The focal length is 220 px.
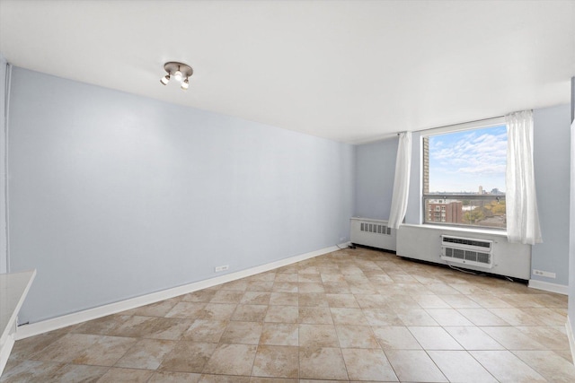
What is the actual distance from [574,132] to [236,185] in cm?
380

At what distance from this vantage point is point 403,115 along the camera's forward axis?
3.39m

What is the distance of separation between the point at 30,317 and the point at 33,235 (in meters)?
0.79

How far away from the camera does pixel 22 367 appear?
66.5 inches

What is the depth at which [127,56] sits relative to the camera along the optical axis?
1.91m

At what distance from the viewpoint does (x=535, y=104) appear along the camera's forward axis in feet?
9.52

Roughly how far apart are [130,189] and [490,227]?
5.48 meters

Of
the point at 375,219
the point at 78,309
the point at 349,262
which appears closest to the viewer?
the point at 78,309

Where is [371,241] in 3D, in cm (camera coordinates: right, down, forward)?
(198, 119, 513)

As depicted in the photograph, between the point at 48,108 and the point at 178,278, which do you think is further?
the point at 178,278

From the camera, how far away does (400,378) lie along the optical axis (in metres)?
1.61

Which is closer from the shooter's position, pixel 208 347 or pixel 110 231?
pixel 208 347

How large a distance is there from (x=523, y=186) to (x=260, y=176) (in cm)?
391

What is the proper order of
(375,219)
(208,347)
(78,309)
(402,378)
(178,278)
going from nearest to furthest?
(402,378) < (208,347) < (78,309) < (178,278) < (375,219)

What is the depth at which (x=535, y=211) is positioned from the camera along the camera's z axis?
3004 mm

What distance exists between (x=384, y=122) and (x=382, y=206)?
2.15 meters

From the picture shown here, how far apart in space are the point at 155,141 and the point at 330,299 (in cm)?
302

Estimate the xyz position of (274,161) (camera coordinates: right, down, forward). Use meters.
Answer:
(-0.24, -0.56, 3.97)

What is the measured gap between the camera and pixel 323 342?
6.58ft

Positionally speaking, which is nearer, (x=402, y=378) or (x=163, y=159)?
(x=402, y=378)

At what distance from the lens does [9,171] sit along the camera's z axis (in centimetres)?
201

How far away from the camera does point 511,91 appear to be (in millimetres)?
2543

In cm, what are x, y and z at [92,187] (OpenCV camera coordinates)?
(-213, -5, 236)
